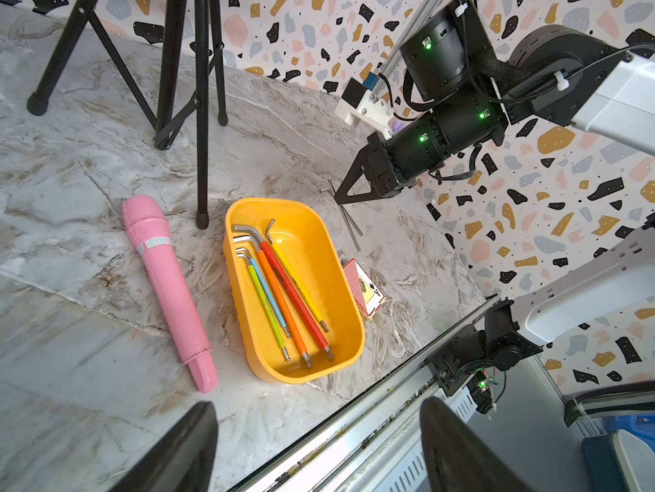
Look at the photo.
i need the depth for the surface at <224, 341>
[1] 8.6 cm
[2] 67.1 cm
[3] 17.1 cm
[4] 33.9 cm
[4]
What's the camera's distance to the surface at <369, 241>?
[1] 36.4 cm
[2] 13.4 cm
[3] 22.1 cm
[4] 60.0 cm
[4]
Give me the direct distance from the surface at <237, 310> to the surface at <369, 241>.
[1] 16.8 cm
[2] 33.6 cm
[2]
Which has the larger distance to the camera, the surface at <478, 85> or the surface at <237, 310>?
[1] the surface at <237, 310>
[2] the surface at <478, 85>
[1]
How far back from the lens is the surface at <392, 165>?
[1] 17.7 cm
[2] 5.1 cm
[3] 32.9 cm
[4] 9.5 cm
[3]
Can you estimate how far the surface at <224, 341> is from the surface at <478, 85>?
[1] 38.6 cm
[2] 21.3 cm
[1]
Report the point-to-point distance between the surface at <111, 342> and the surface at <392, 165>.
[1] 23.5 cm
[2] 15.5 cm
[3] 54.1 cm
[4] 35.7 cm
[4]
